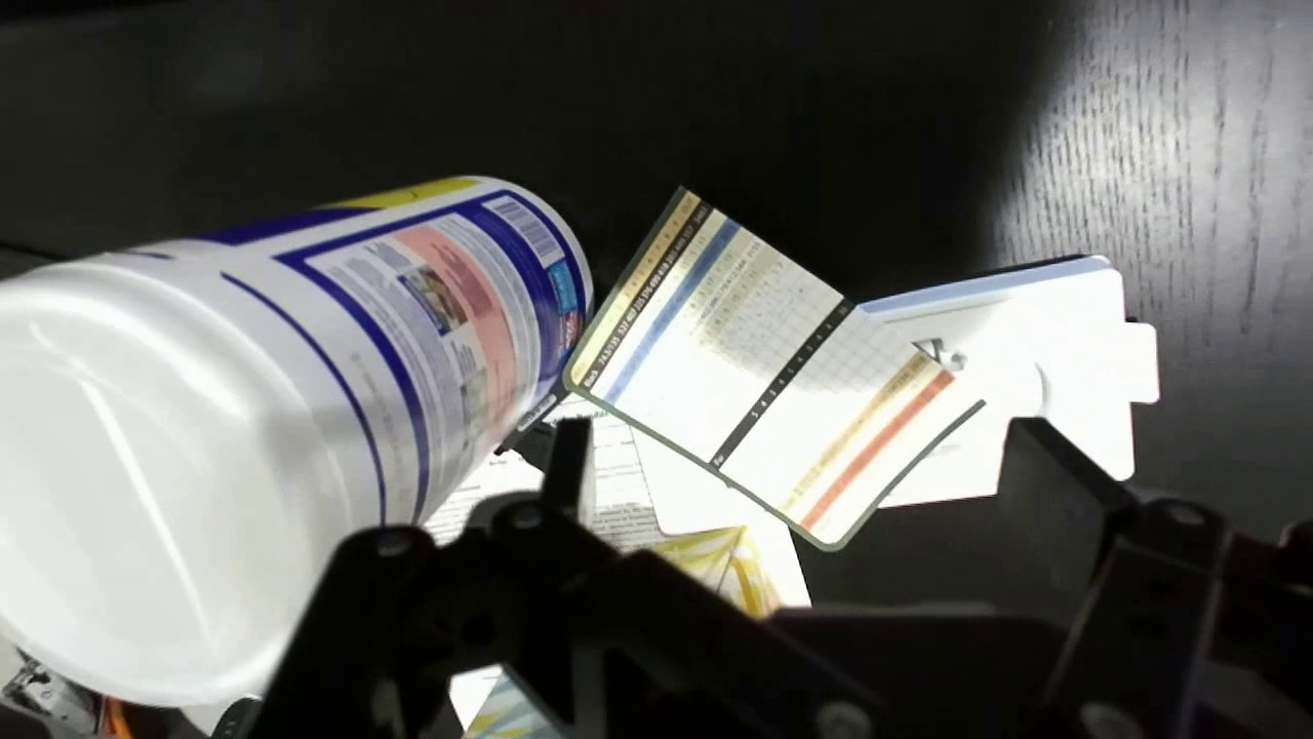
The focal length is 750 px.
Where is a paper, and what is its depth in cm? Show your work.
Location: (731, 355)
Edges: (620, 284), (907, 474)
Apparent size = sqrt((907 - 620)**2 + (474 - 284)**2) = 344 px
True size ~ 15.5 cm
Depth = focal length * true size / apparent size = 750 * 15.5 / 344 = 33.8 cm
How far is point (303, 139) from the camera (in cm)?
35.0
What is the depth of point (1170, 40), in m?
0.27
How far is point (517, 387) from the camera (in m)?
0.25
